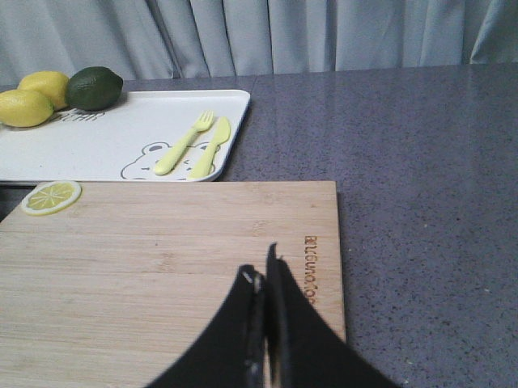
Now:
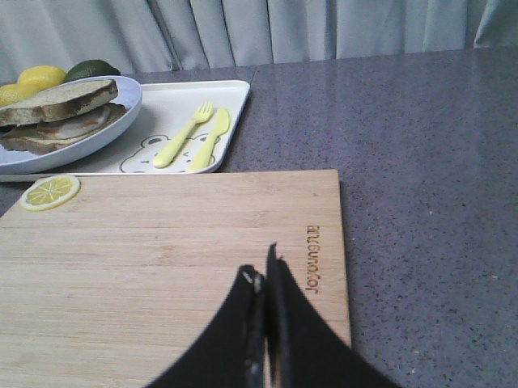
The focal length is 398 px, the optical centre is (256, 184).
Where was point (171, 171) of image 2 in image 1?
[171, 179]
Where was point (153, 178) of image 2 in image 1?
[153, 185]
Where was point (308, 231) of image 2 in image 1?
[306, 241]
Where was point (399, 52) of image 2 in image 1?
[397, 66]
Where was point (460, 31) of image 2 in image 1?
[457, 46]
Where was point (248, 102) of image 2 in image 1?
[248, 111]
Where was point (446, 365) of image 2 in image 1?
[438, 376]
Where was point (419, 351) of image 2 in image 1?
[413, 361]
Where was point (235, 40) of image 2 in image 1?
[236, 50]
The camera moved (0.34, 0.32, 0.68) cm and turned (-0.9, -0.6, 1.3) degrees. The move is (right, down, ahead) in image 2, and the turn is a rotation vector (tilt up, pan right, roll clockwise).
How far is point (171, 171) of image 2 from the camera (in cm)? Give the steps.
Match in image 1: (171, 179)
Lens distortion: small
Without the rotation = (171, 179) rotated by (0.9, 0.6, -1.3) degrees = (175, 175)
Disparity in x = 175 - 171 = 4 px, too small to triangulate
Estimated depth: about 45.3 cm
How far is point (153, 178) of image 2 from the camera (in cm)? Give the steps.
Match in image 1: (153, 185)
Lens distortion: small
Without the rotation = (153, 185) rotated by (0.9, 0.6, -1.3) degrees = (157, 181)
Disparity in x = 157 - 153 = 4 px, too small to triangulate
Estimated depth: about 42.2 cm
